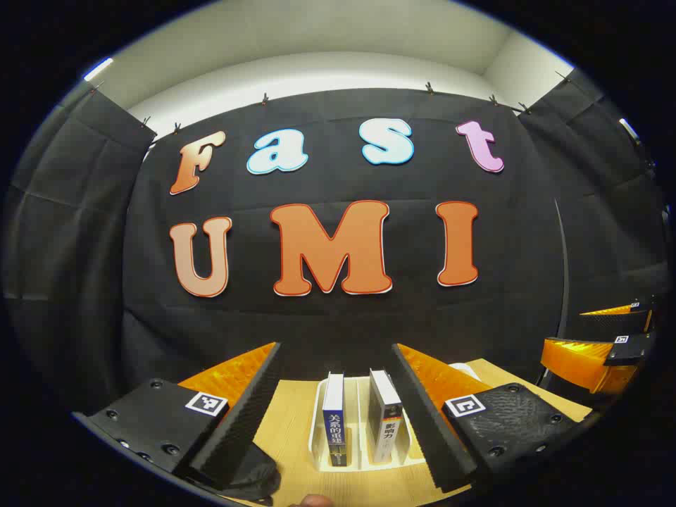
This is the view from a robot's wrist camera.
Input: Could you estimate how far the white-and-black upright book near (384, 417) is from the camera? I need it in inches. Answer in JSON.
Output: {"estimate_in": 10.3}
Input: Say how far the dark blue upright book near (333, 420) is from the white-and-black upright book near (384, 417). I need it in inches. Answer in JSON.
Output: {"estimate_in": 3.2}
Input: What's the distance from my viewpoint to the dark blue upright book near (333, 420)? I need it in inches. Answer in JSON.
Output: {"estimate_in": 10.3}
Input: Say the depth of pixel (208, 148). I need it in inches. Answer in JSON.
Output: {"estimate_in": 30.1}
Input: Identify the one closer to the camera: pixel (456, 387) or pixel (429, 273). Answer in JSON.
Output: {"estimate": "pixel (456, 387)"}
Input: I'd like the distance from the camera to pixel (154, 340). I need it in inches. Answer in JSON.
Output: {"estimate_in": 28.7}
